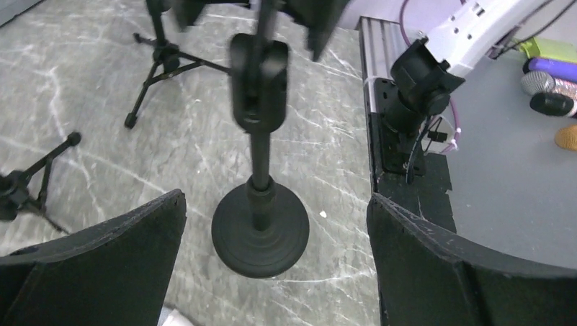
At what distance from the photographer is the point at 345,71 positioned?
0.587m

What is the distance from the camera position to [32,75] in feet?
1.540

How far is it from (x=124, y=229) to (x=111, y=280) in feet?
0.048

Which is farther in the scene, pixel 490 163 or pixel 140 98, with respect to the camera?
pixel 490 163

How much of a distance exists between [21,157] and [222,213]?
28.7cm

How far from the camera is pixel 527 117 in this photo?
59.7 centimetres

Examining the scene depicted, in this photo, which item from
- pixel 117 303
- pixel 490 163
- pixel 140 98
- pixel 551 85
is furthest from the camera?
pixel 551 85

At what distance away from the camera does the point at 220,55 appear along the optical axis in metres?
0.555

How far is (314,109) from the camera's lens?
0.526 metres

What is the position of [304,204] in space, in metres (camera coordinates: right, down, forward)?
(0.022, 0.057, 0.432)

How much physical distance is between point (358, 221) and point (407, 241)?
1.131 feet

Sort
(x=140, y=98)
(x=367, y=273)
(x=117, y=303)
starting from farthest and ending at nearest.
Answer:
(x=140, y=98), (x=367, y=273), (x=117, y=303)

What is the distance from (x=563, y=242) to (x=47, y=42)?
2.875 ft

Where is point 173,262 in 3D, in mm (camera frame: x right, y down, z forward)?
(-50, 43, 133)

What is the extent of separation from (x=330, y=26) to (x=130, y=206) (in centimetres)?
38.1

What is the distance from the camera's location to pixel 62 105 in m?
0.451

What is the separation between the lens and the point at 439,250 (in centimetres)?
8.2

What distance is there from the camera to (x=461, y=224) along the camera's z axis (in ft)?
1.487

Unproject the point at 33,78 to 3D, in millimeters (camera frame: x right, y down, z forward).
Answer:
(-388, -129, 467)

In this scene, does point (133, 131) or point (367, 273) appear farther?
point (133, 131)

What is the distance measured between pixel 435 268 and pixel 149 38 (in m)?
0.602

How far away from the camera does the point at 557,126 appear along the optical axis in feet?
1.961
